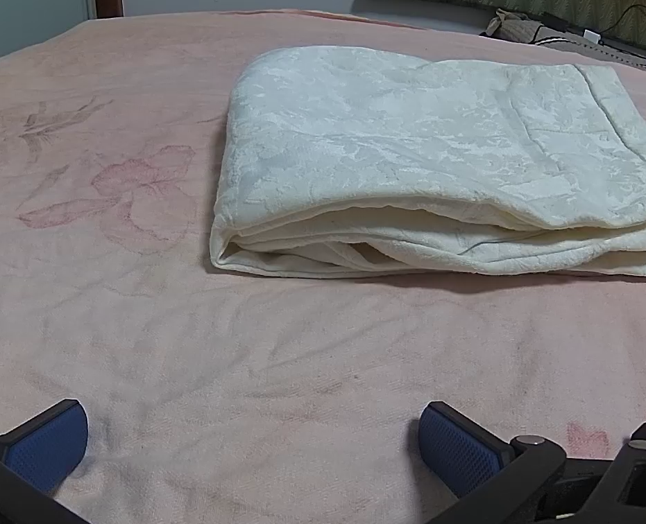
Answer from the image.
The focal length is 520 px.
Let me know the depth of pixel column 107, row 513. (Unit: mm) 115 mm
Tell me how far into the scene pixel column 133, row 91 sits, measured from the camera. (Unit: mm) 374 mm
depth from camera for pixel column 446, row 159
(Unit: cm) 24.9 cm
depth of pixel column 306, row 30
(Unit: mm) 591 mm
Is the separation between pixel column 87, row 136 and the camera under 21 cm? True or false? false
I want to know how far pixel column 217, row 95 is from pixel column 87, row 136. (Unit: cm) 10.9 cm
